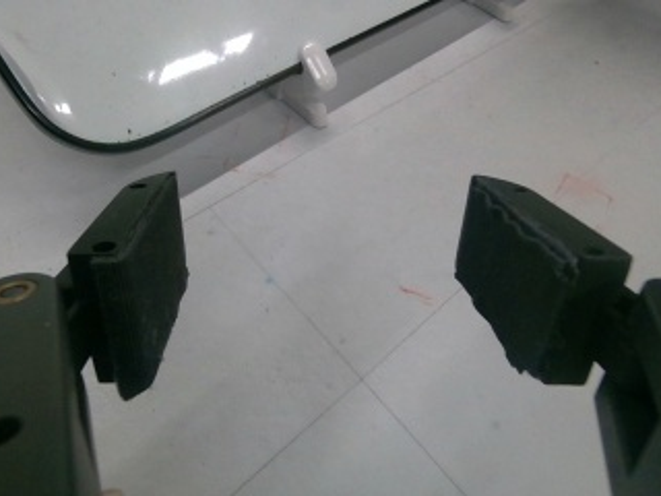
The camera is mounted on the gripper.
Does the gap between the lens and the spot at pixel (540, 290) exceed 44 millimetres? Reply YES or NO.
YES
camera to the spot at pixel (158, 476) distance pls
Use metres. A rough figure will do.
0.13 metres
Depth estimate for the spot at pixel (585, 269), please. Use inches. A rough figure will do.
3 inches
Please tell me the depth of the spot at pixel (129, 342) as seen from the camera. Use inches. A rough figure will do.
3 inches
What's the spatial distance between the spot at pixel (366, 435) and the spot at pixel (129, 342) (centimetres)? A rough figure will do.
10 centimetres
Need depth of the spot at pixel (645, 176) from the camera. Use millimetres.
242 millimetres
